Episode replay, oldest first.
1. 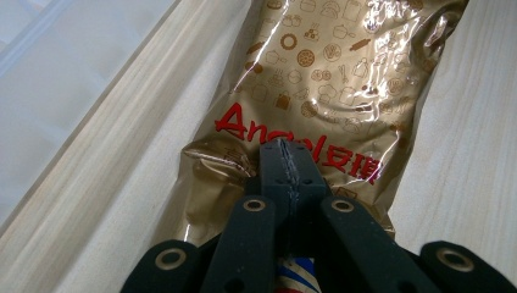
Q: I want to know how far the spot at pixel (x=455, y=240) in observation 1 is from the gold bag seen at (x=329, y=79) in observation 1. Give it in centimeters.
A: Roughly 9.6 cm
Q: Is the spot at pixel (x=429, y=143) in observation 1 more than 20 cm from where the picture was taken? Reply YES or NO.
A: NO
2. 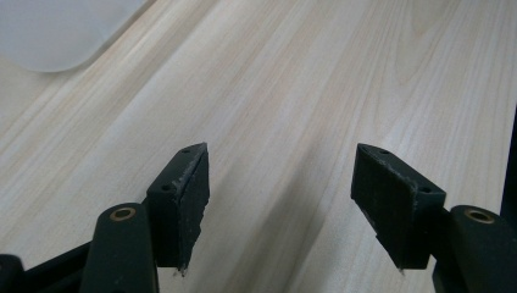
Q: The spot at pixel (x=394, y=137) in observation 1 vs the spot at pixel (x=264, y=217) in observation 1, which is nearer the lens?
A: The spot at pixel (x=264, y=217) in observation 1
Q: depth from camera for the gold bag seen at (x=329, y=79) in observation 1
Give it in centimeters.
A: Roughly 8.9 cm
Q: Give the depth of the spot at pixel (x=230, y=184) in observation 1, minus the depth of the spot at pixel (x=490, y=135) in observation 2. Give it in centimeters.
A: -6.1 cm
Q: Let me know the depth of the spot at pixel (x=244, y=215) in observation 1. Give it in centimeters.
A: Roughly 6.5 cm
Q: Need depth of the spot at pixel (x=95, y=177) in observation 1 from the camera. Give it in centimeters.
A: Roughly 11.3 cm
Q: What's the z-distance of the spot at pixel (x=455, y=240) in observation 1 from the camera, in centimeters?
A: Roughly 11.8 cm
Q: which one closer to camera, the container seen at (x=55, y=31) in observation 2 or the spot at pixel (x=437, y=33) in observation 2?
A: The container seen at (x=55, y=31) in observation 2
